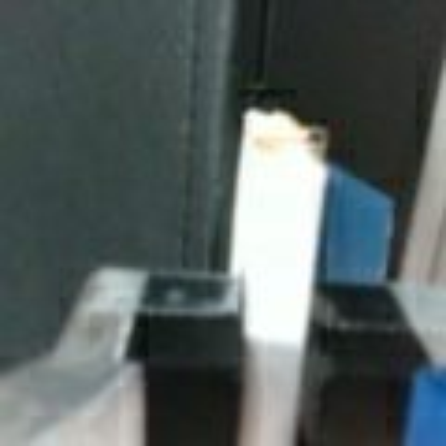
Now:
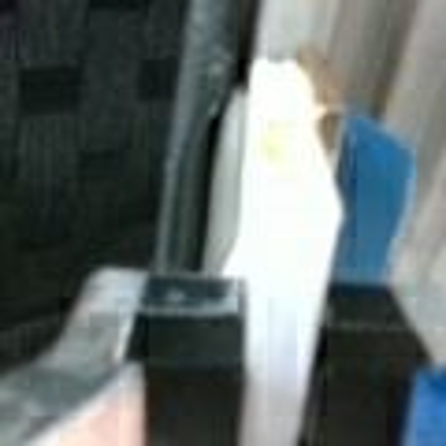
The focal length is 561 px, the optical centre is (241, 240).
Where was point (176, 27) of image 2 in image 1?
out of view
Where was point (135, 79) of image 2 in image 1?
out of view
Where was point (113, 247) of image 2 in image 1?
out of view
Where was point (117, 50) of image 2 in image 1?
out of view
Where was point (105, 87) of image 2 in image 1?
out of view
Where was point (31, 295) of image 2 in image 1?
out of view
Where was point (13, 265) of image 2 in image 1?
out of view
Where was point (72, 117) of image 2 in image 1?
out of view
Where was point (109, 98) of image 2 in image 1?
out of view
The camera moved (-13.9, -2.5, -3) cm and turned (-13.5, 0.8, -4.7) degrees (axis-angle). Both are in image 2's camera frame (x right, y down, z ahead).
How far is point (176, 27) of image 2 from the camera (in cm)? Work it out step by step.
Same point in image 1: out of view, so can't triangulate
Depth by eye ≈ 35.5 cm
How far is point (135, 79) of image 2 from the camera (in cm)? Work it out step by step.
Same point in image 1: out of view, so can't triangulate
Depth by eye ≈ 35.8 cm
